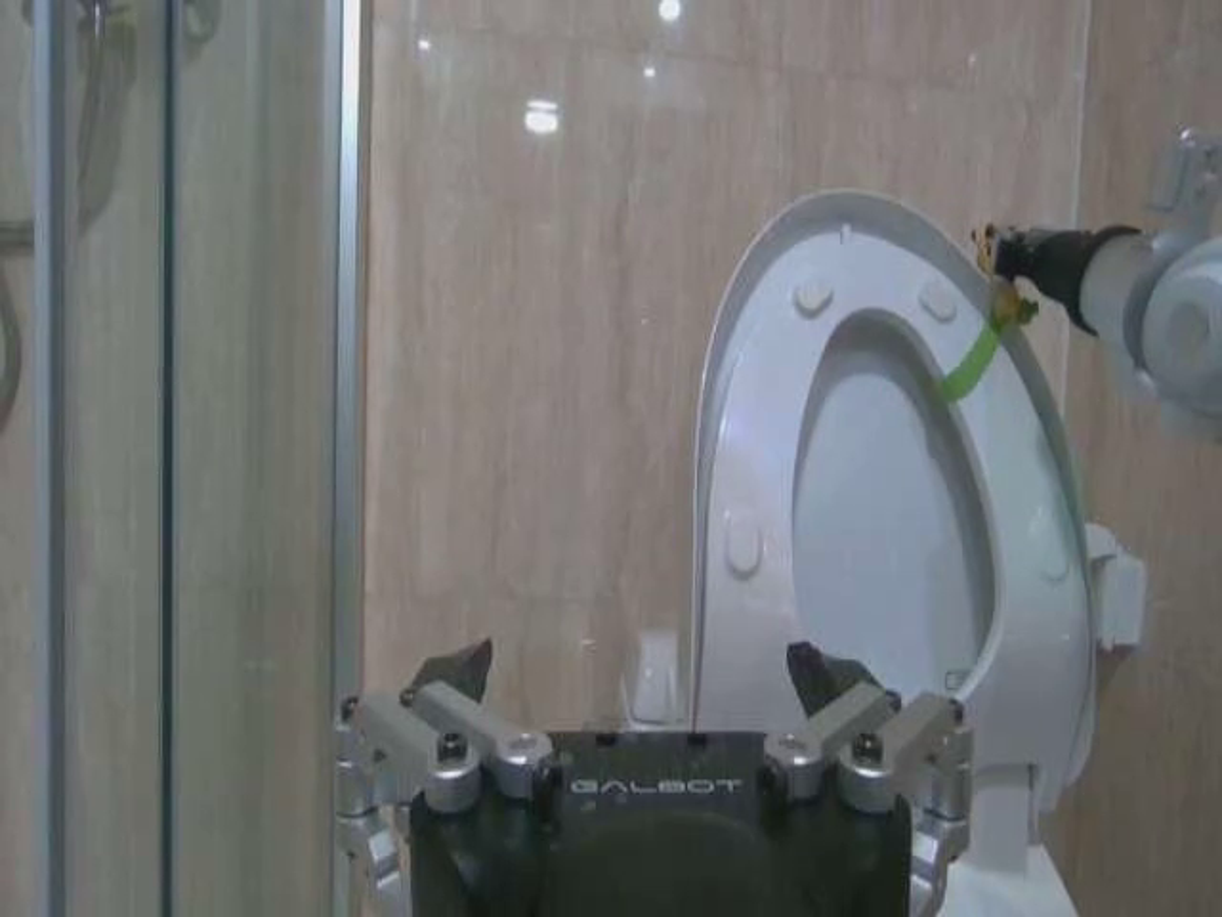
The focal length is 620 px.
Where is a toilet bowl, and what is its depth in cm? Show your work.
Position in the image: (884, 524)
Opposite edges: (695, 549), (1086, 555)
Size in pixels = √((1086 - 695)² + (555 - 549)²) = 391 px
Real size ≈ 38.4 cm
Distance from the camera = focal length × real size / size in pixels = 620 × 38.4 / 391 = 60.9 cm
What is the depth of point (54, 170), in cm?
39.4
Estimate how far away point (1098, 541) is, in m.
0.842
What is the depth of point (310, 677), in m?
0.769
